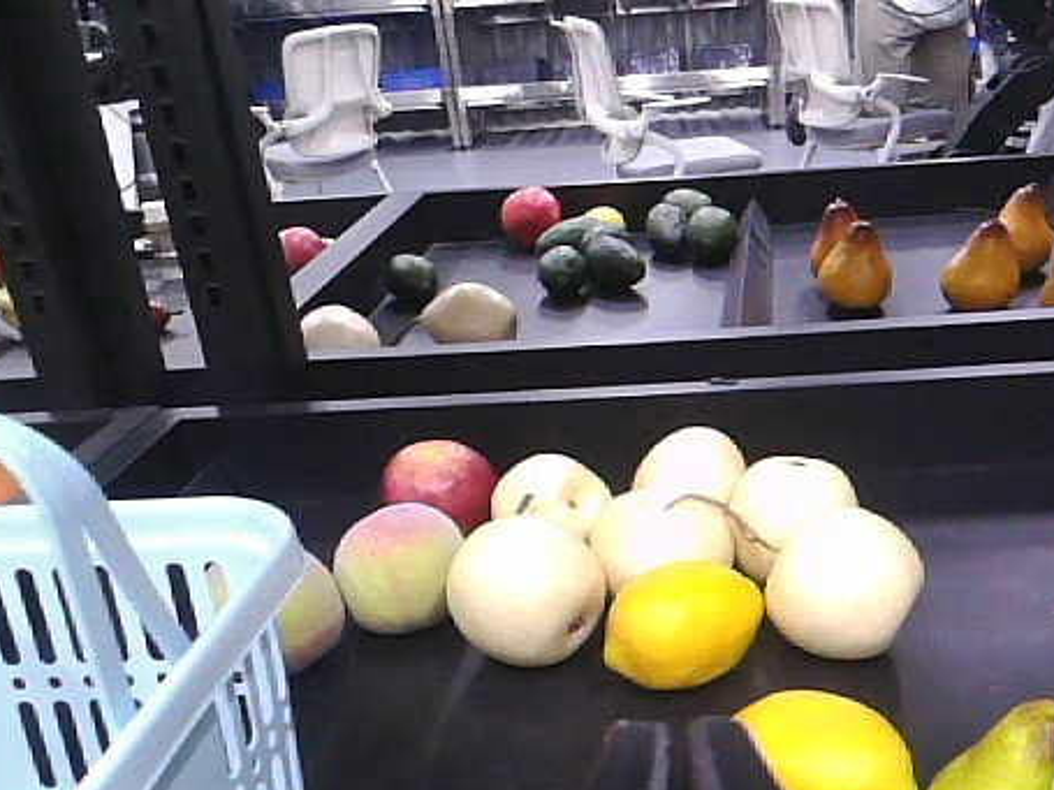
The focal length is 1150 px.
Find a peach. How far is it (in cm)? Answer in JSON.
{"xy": [392, 557], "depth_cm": 65.2}
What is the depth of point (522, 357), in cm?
92.5
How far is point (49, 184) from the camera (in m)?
0.828
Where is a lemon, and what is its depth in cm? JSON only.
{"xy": [686, 615], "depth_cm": 57.9}
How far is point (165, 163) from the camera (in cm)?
79.2
